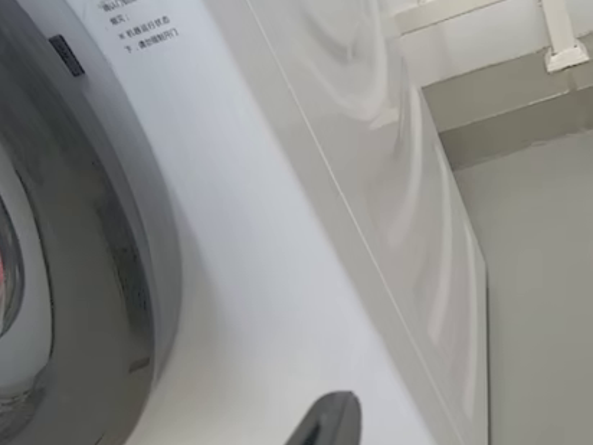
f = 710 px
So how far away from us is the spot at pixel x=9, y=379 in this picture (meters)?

0.517 meters

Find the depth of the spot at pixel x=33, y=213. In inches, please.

16.8 inches

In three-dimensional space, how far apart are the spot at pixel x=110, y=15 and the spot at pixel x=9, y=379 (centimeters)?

25.4 centimeters

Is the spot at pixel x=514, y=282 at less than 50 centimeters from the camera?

no

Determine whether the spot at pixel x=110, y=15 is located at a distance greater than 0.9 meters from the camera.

no

